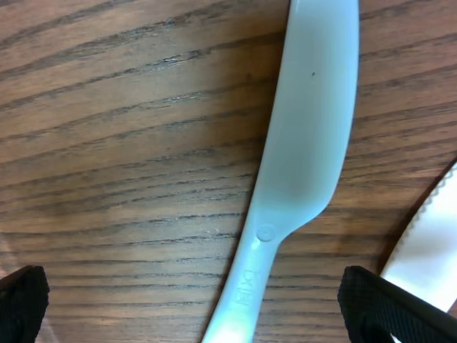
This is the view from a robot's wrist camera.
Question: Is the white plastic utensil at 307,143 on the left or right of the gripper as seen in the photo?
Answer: right

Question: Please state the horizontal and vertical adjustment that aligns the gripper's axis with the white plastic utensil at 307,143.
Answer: right: 3.4 cm / up: 4.2 cm

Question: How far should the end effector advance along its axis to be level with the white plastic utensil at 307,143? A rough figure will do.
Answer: roughly 1 centimeter

